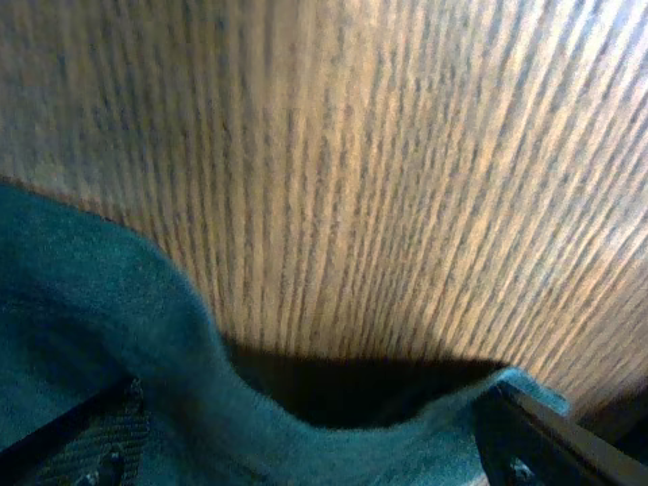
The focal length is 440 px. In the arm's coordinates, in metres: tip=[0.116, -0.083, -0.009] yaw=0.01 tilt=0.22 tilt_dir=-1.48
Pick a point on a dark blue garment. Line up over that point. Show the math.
Dark blue garment: at (38, 301)
Going straight down, the gripper lands at: (310, 387)
Offset right in the picture ≈ -0.049 m
Offset up in the picture ≈ 0.029 m
Picture right, in the arm's axes = (cos(yaw), sin(yaw)) = (cos(0.01), sin(0.01)) = (1.000, 0.010)
Picture up, in the arm's axes = (-sin(yaw), cos(yaw)) = (-0.010, 1.000)
Move = offset right × picture right + offset up × picture up = -0.049 × (1.000, 0.010) + 0.029 × (-0.010, 1.000) = (-0.049, 0.029) m
Goal = tip + move = (0.116, -0.083) + (-0.049, 0.029) = (0.067, -0.054) m
Length of the move = √((-0.049)² + 0.029²) = 0.057 m
Lined up to begin with (within 0.02 m)? 0.057 ≥ 0.02, so no
